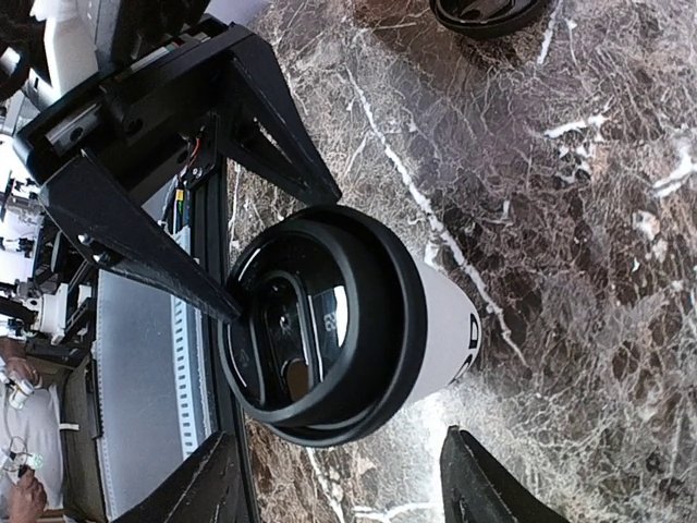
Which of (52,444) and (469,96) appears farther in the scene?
(52,444)

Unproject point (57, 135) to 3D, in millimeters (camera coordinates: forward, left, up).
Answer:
(98, 97, 44)

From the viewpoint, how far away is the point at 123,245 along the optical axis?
107 millimetres

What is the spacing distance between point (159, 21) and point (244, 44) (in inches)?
2.12

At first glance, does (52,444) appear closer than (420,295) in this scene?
No

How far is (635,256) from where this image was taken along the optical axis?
0.147m

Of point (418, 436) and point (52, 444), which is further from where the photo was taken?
point (52, 444)

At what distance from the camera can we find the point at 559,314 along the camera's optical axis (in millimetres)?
169

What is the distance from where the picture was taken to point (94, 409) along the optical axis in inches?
23.37

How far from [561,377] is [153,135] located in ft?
0.745

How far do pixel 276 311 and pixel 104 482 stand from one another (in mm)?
733

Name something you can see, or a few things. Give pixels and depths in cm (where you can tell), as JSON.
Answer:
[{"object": "loose black lid", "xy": [485, 12]}, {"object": "cup", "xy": [359, 326], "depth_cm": 10.3}]

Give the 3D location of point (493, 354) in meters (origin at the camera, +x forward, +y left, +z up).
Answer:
(0.188, -0.085, -0.051)

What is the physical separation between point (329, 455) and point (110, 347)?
0.520 m

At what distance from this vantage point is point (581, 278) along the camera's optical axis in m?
0.165

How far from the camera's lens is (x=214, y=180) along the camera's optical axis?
42.0 cm

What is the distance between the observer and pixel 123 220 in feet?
0.347

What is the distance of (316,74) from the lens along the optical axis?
1.109ft
